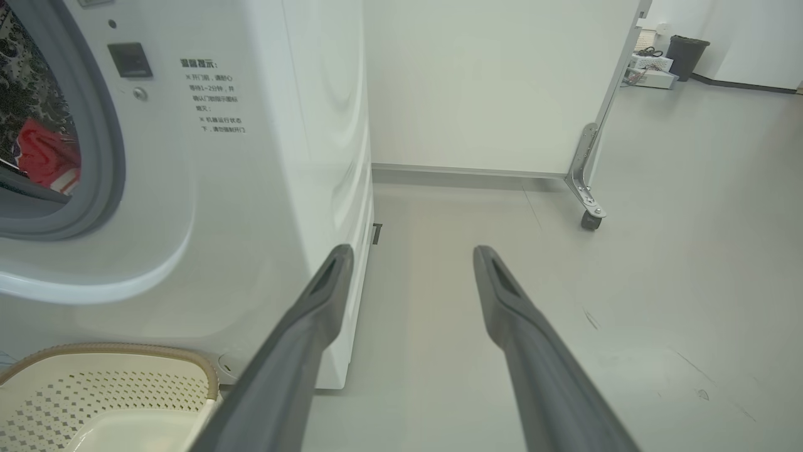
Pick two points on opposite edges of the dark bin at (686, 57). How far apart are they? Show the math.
Real span: about 22.2 cm
Endpoints: (669, 46), (696, 63)
Span in pixels = sqrt((696 - 669)^2 + (63 - 46)^2) = 32 px
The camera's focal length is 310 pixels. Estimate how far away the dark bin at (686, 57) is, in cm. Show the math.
Distance = focal length * real span / span in pixels = 310 * 22.2 / 32 = 215.1 cm
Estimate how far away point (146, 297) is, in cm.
29.7
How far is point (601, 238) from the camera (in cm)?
74.8
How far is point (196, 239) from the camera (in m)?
0.249
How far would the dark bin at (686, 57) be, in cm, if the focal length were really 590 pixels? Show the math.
Distance = focal length * real span / span in pixels = 590 * 22.2 / 32 = 409.3 cm
